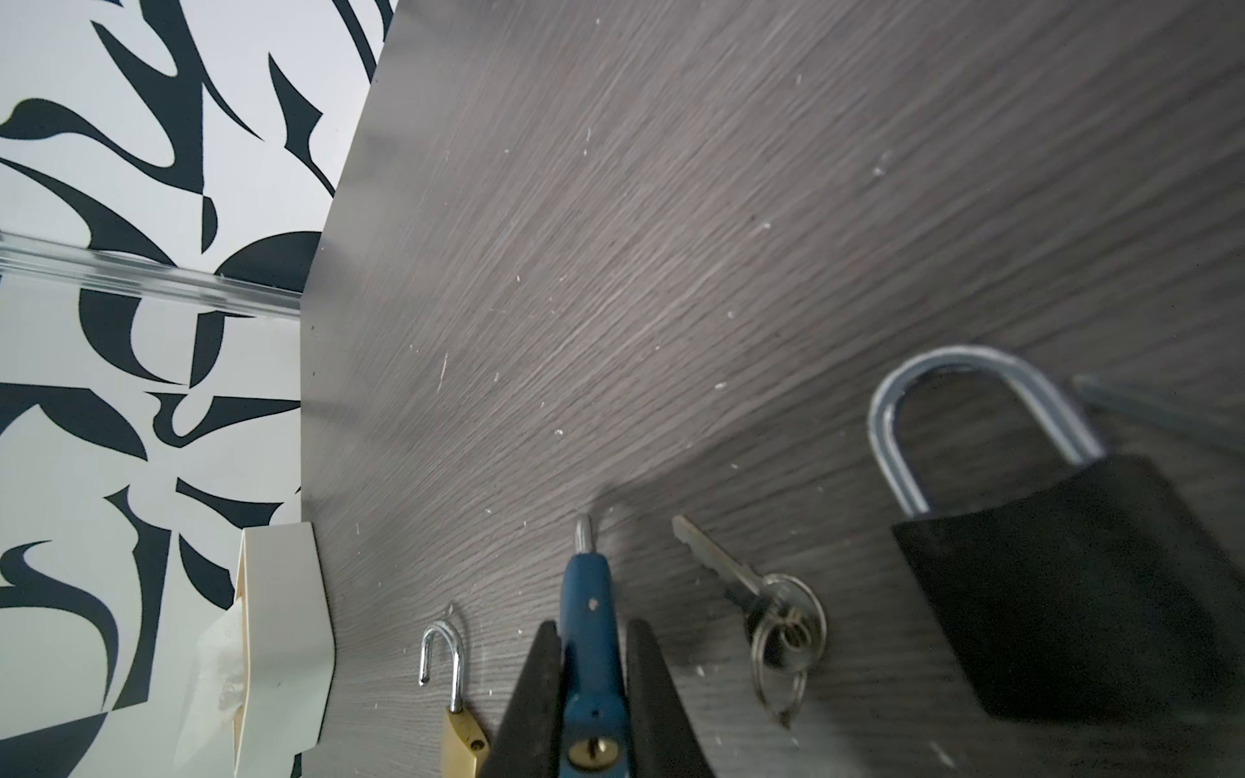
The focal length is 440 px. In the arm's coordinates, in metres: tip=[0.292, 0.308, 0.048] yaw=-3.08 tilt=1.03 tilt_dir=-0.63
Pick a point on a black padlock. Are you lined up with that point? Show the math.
Black padlock: at (1083, 587)
Spot straight below the gripper: (688, 607)
Error right in the image: about 0.072 m
Error up in the image: about 0.023 m
Image right, in the arm's axes = (cos(yaw), sin(yaw)) = (cos(-3.08), sin(-3.08)) = (-0.998, -0.062)
Image up, in the arm's axes = (-sin(yaw), cos(yaw)) = (0.062, -0.998)
Move = error right * image right + error up * image up = 0.072 * (-0.998, -0.062) + 0.023 * (0.062, -0.998) = (-0.070, -0.027) m
Target = tip + move = (0.292, 0.308) + (-0.070, -0.027) = (0.222, 0.281) m
Distance to move = sqrt((-0.070)^2 + (-0.027)^2) = 0.075 m
Lined up (within 0.02 m)? 0.075 >= 0.02, so no
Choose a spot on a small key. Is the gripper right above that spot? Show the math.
Small key: at (775, 595)
Spot straight below the gripper: (688, 607)
Error right in the image: about 0.024 m
Error up in the image: about 0.009 m
Image right, in the arm's axes = (cos(yaw), sin(yaw)) = (cos(-3.08), sin(-3.08)) = (-0.998, -0.062)
Image up, in the arm's axes = (-sin(yaw), cos(yaw)) = (0.062, -0.998)
Move = error right * image right + error up * image up = 0.024 * (-0.998, -0.062) + 0.009 * (0.062, -0.998) = (-0.023, -0.010) m
Target = tip + move = (0.292, 0.308) + (-0.023, -0.010) = (0.269, 0.298) m
Distance to move = sqrt((-0.023)^2 + (-0.010)^2) = 0.025 m
Lined up (within 0.02 m)? 0.025 >= 0.02, so no
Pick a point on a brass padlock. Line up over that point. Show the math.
Brass padlock: at (464, 743)
Spot straight below the gripper: (688, 607)
Error right in the image: about -0.107 m
Error up in the image: about -0.075 m
Image right, in the arm's axes = (cos(yaw), sin(yaw)) = (cos(-3.08), sin(-3.08)) = (-0.998, -0.062)
Image up, in the arm's axes = (-sin(yaw), cos(yaw)) = (0.062, -0.998)
Move = error right * image right + error up * image up = -0.107 * (-0.998, -0.062) + (-0.075) * (0.062, -0.998) = (0.102, 0.081) m
Target = tip + move = (0.292, 0.308) + (0.102, 0.081) = (0.394, 0.389) m
Distance to move = sqrt(0.102^2 + 0.081^2) = 0.130 m
Already lined up (within 0.02 m)? 0.130 >= 0.02, so no
